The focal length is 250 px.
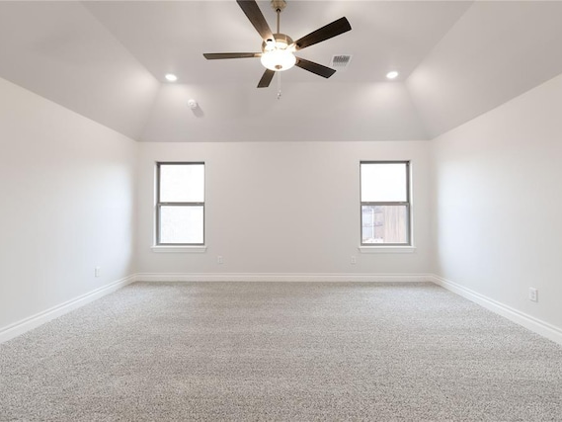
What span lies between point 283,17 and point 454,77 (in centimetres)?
205

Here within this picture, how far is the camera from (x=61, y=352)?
207 cm

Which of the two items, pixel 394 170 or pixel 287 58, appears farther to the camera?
pixel 394 170

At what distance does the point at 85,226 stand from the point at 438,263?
16.4ft

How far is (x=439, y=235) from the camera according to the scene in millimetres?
3918

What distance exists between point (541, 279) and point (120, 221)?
508cm

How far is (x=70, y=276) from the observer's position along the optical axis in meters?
2.97

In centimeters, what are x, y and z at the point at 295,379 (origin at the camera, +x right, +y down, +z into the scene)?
(10, 114, 171)

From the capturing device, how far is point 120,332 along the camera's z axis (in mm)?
2407

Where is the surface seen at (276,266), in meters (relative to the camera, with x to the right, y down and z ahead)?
(-0.08, 0.91, 4.21)

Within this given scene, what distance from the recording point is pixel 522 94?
249 centimetres

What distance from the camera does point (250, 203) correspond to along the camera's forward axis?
4.22 meters

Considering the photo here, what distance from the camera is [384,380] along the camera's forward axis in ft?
5.57

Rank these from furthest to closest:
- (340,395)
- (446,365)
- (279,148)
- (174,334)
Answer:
1. (279,148)
2. (174,334)
3. (446,365)
4. (340,395)

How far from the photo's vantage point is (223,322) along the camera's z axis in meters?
2.62

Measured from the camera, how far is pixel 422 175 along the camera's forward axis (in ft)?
13.6

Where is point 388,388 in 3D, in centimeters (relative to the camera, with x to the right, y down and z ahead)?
(69, 114, 162)

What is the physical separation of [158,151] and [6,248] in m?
2.41

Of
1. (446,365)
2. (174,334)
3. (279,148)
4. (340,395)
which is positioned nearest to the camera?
(340,395)

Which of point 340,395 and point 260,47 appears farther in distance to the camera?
point 260,47

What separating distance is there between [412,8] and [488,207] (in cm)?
228

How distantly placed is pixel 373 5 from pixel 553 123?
1879mm

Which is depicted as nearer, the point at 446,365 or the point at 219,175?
the point at 446,365
